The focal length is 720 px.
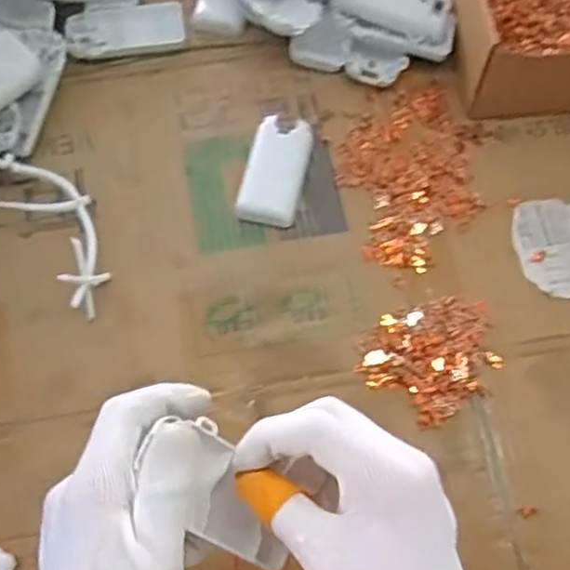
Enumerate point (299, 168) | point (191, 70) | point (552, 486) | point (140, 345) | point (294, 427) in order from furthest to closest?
point (191, 70)
point (299, 168)
point (140, 345)
point (552, 486)
point (294, 427)

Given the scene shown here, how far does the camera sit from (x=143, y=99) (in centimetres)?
61.5

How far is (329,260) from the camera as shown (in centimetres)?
54.5

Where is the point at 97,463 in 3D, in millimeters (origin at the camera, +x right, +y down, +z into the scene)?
(-81, 77, 302)

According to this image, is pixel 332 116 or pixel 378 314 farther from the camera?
pixel 332 116

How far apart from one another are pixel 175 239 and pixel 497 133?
0.875 feet

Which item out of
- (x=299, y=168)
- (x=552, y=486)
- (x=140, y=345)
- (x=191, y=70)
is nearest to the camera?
(x=552, y=486)

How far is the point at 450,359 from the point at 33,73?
377 mm

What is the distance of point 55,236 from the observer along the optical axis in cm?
54.6

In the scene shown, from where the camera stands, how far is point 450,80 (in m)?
0.623

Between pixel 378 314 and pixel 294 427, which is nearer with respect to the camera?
pixel 294 427

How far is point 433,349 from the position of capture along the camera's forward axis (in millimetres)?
508

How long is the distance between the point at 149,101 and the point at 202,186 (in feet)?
0.298

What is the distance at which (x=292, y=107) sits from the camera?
60.8 centimetres

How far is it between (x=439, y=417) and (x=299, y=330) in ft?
0.378

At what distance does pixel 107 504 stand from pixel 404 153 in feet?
1.274

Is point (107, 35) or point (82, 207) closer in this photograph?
point (82, 207)

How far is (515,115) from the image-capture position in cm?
61.7

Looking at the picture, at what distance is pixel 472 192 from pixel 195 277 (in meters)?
0.219

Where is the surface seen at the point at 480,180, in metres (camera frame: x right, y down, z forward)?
(0.149, -0.075, 0.580)

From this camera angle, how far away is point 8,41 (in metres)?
0.577

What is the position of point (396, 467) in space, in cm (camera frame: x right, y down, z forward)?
(4.8, 7.8, 30.1)

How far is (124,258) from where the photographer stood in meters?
0.543
